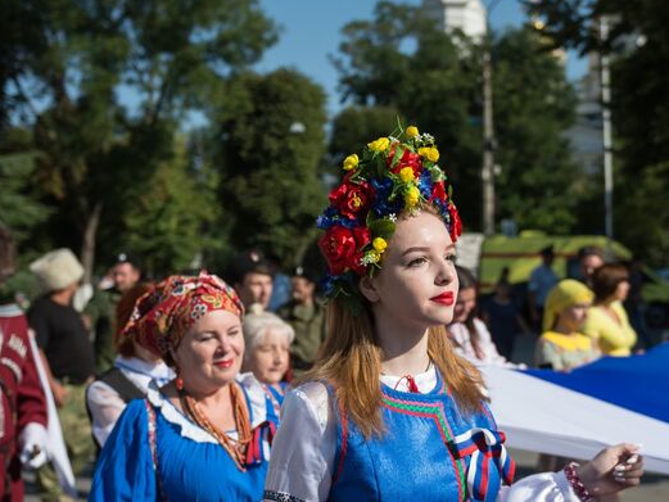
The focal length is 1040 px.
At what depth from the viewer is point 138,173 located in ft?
118

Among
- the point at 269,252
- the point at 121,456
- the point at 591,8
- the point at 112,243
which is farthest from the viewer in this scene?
the point at 269,252

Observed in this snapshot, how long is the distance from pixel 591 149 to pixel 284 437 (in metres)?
78.5

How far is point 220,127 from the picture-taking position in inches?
2029

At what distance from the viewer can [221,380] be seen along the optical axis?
345 cm

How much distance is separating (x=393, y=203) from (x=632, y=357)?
3.28 metres

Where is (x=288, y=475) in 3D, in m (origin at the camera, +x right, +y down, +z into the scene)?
(-0.10, 0.51, 2.36)

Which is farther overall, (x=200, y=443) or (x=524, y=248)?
(x=524, y=248)

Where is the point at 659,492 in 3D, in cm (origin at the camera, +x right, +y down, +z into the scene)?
(270, 200, 876)

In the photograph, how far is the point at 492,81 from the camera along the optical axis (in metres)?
52.8

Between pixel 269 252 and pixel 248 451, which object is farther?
pixel 269 252

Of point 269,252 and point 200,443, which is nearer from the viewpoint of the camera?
point 200,443

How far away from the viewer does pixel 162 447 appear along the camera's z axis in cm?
329

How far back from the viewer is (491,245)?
26.0 metres

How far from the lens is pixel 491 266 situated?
989 inches

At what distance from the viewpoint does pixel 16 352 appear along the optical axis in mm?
4789

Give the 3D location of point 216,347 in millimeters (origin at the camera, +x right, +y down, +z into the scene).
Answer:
(-390, 318, 3449)

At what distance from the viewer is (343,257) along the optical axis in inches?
99.1

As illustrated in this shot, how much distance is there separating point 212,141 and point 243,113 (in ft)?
19.3

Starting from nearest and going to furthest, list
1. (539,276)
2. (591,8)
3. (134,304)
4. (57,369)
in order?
(134,304)
(57,369)
(539,276)
(591,8)

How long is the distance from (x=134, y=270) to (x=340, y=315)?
6.62m

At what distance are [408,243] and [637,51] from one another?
61.5 ft

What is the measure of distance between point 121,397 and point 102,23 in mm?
32539
